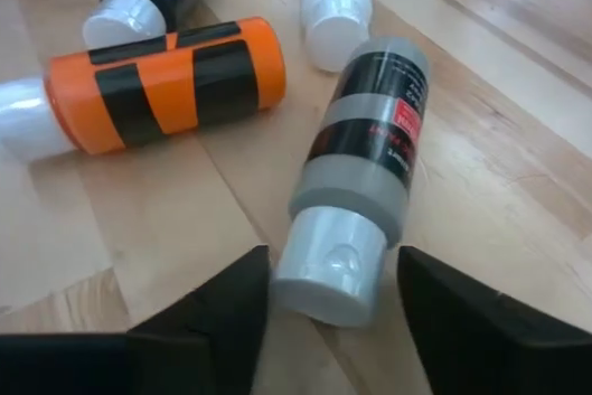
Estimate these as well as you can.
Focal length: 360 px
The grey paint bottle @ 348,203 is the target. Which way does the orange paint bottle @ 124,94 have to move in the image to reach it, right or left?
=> Right.
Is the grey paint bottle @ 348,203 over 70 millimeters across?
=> Nope.
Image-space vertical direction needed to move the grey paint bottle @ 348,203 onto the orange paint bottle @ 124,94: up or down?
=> Up.
